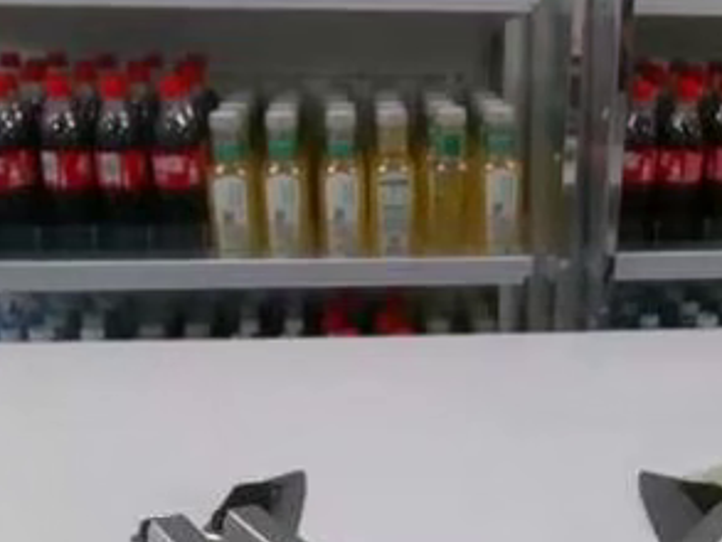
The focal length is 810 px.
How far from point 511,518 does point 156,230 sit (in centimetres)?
81.1

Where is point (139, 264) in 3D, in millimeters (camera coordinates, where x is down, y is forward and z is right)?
(-8, 1096, -289)

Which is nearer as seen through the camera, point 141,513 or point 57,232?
point 141,513

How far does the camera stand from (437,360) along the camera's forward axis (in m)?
0.601

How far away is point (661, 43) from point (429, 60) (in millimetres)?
405

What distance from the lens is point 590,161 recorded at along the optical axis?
0.973 m

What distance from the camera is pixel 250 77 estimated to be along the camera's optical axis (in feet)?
4.494

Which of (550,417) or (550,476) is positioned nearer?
(550,476)

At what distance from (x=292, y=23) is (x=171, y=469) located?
3.359 feet

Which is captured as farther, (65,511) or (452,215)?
(452,215)

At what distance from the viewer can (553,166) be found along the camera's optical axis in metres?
1.032

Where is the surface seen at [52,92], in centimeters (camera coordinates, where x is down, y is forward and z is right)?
(-23.0, 108.6, -39.4)

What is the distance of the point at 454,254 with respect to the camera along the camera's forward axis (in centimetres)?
112.2

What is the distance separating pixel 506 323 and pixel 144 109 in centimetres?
63.9

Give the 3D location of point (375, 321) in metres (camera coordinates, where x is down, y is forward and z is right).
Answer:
(0.076, 1.222, 0.025)

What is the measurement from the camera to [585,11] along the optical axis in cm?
93.2

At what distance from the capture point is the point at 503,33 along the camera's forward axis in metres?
1.378

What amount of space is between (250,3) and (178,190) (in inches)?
10.16

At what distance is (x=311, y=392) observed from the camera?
550 millimetres

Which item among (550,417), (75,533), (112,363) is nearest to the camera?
(75,533)

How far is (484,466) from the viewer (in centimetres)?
46.0

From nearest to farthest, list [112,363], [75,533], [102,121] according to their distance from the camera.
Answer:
[75,533] → [112,363] → [102,121]

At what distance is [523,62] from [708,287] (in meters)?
0.492
